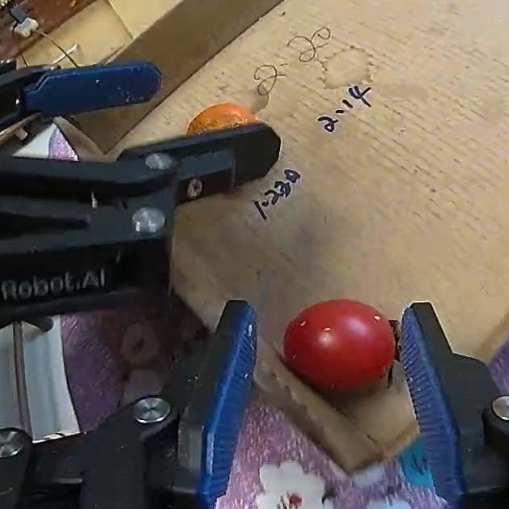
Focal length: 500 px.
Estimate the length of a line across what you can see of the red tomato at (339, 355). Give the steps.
True size ≈ 2.9 cm
Edge pixels: (336, 299), (342, 395)
Size in pixels = sqrt((342 - 336)^2 + (395 - 299)^2) = 96 px
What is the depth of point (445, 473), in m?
0.069
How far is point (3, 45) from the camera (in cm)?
145.7
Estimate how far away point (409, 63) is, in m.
0.221
